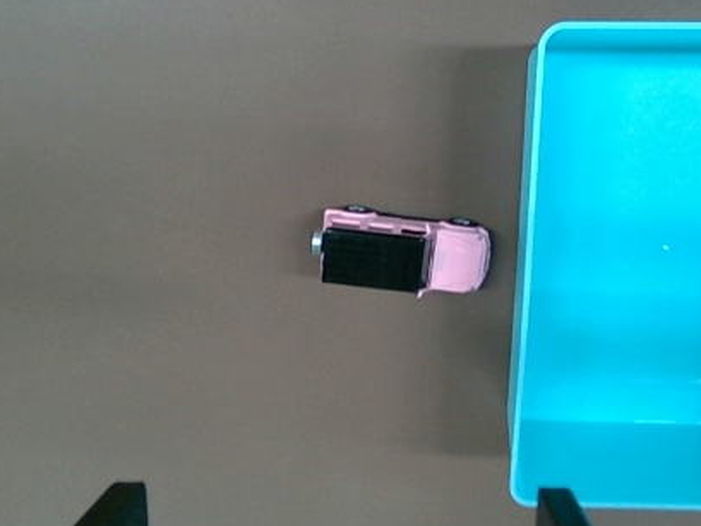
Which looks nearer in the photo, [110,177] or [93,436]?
[110,177]

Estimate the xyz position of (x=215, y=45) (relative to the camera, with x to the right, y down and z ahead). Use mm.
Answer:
(-97, -157, 483)

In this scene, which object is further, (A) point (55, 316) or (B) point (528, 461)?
(A) point (55, 316)

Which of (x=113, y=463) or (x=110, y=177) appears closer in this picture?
(x=110, y=177)

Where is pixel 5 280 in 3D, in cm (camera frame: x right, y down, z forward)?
(-27.9, 1.4, 55.3)

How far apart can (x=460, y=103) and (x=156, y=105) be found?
224mm

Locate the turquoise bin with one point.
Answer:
[530, 274]

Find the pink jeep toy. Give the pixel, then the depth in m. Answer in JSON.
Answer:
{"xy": [401, 257], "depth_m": 0.465}

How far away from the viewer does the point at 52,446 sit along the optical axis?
23.41 inches

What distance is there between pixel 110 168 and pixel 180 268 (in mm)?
92

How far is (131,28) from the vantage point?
0.486m

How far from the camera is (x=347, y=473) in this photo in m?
0.573

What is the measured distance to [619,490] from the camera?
0.439 meters

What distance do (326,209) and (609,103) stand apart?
0.728 ft

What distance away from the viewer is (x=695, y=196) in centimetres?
47.6

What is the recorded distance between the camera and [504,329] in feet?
1.716

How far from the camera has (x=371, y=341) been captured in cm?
53.7

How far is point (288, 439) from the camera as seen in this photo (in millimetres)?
569

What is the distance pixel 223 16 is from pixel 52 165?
177mm
